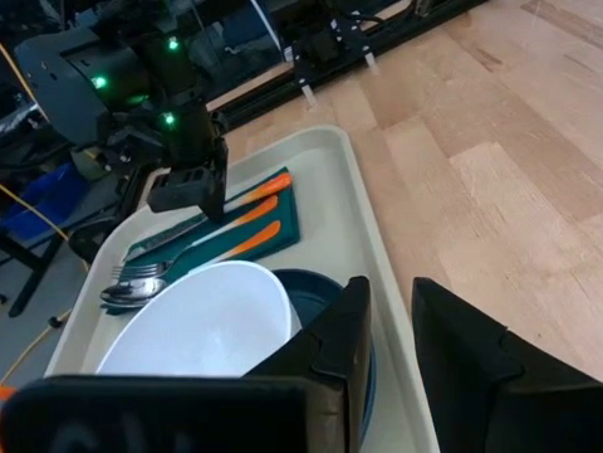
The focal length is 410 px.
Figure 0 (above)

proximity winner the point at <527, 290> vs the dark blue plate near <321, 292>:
The point at <527, 290>.
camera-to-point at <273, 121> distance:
63.1 cm.
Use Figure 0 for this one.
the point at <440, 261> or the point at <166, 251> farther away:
The point at <166, 251>.
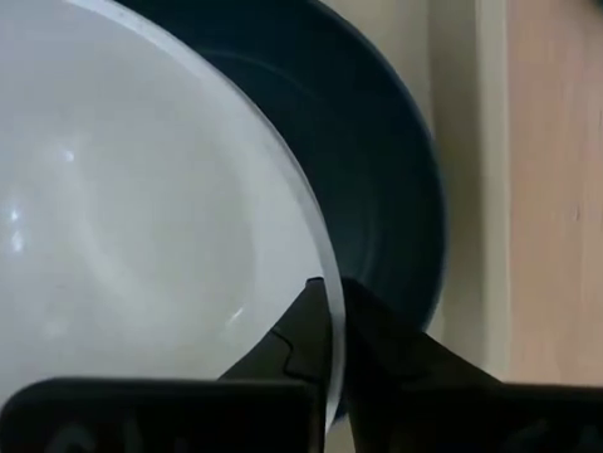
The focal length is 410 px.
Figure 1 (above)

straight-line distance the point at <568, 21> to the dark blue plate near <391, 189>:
8.9 cm.
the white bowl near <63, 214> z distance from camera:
14.4 cm.
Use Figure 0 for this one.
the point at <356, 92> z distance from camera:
57.5 cm.
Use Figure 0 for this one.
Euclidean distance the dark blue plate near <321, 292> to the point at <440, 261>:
9.8 cm.
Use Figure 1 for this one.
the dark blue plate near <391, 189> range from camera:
15.7 cm.
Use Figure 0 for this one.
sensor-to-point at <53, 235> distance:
298.3 cm.
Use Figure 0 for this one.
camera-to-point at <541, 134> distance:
35.4 cm.
